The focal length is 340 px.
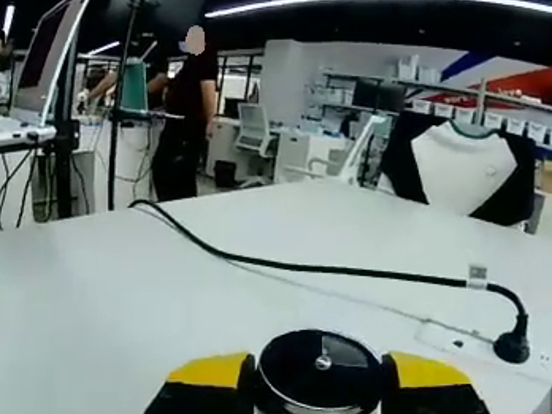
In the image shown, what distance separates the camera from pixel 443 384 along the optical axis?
0.074 metres

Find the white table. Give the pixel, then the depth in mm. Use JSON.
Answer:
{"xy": [53, 333], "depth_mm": 202}

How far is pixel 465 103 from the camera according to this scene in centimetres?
414.0

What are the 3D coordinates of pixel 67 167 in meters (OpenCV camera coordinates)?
(-0.424, -0.077, 0.577)

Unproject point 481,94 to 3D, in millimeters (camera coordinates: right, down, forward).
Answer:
(2819, -1596, 3834)

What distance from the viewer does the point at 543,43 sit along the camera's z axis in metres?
3.215

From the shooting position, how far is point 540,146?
335.1 cm

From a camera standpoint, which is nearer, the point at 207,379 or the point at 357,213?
the point at 207,379

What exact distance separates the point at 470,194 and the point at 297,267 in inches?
27.81

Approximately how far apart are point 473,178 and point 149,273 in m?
0.855

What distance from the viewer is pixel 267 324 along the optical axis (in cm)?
26.7

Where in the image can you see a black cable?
[322, 270]

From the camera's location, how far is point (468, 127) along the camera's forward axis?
2.832 feet

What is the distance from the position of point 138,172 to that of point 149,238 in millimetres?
1548

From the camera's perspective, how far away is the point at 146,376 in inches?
7.42

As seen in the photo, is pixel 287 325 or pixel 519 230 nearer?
pixel 287 325

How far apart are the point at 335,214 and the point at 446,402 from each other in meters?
0.564

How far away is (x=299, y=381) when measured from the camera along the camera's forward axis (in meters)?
0.097
